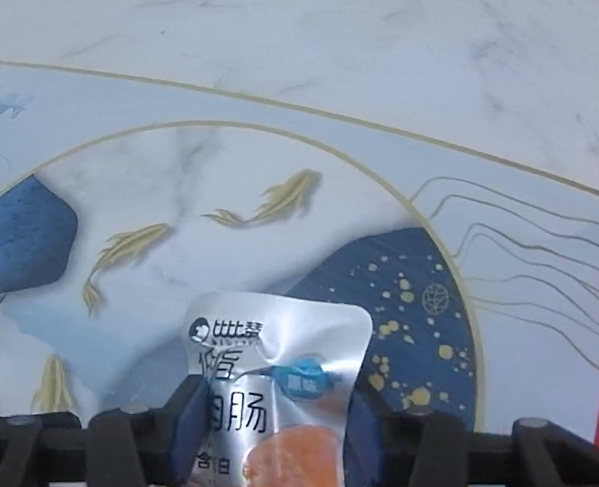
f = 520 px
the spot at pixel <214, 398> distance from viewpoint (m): 0.147
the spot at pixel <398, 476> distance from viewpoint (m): 0.095
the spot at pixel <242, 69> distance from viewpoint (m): 0.286
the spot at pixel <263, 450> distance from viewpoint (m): 0.139
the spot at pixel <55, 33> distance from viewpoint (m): 0.329
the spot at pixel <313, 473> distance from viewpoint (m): 0.137
